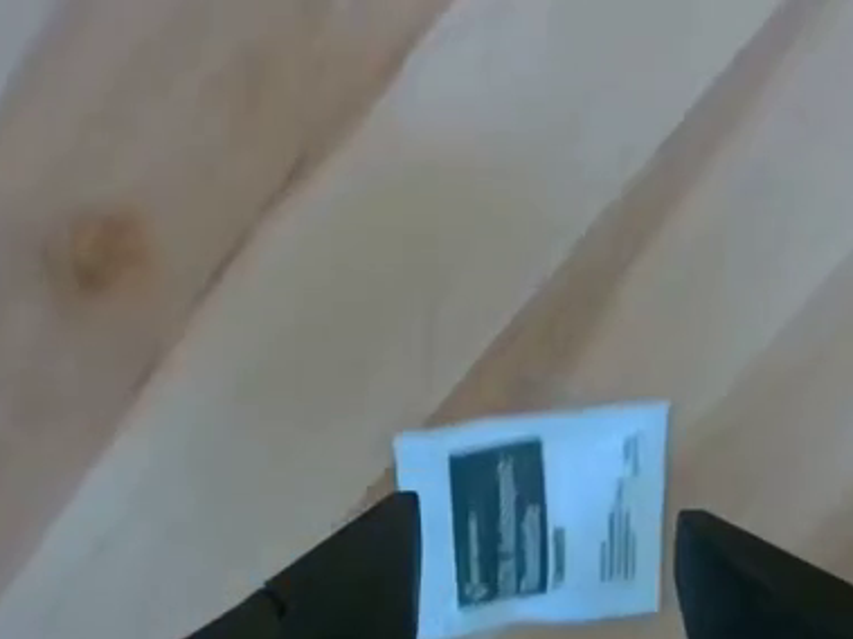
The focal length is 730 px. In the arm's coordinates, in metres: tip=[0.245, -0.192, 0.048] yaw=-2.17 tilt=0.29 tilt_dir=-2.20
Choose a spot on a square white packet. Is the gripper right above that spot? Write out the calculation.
Square white packet: at (543, 518)
Where the gripper would land: (473, 437)
Offset right in the image ≈ 0.015 m
Offset up in the image ≈ -0.020 m
Image right, in the arm's axes = (cos(yaw), sin(yaw)) = (cos(-2.17), sin(-2.17)) = (-0.564, -0.826)
Image up, in the arm's axes = (-sin(yaw), cos(yaw)) = (0.826, -0.564)
Move = offset right * image right + offset up * image up = 0.015 * (-0.564, -0.826) + (-0.020) * (0.826, -0.564) = (-0.025, -0.001) m
New position = tip + move = (0.245, -0.192) + (-0.025, -0.001) = (0.220, -0.193) m
Length of the move = sqrt((-0.025)^2 + (-0.001)^2) = 0.025 m
Lined up (within 0.02 m)? 0.025 >= 0.02, so no
